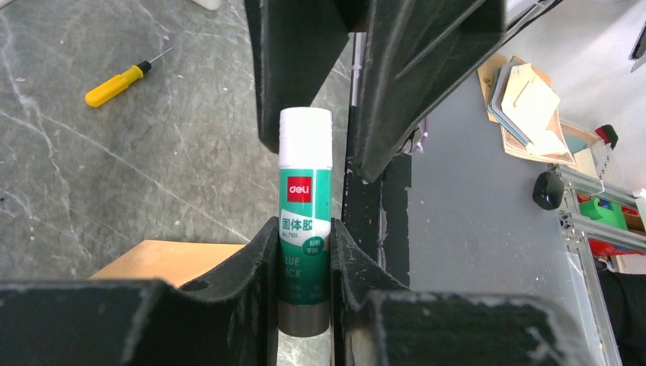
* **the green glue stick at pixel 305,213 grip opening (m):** 0.018
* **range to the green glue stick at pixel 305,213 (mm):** 113
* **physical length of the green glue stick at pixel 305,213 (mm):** 79
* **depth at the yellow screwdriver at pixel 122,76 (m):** 0.444
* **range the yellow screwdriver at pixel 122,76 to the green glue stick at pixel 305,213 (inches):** 17.8
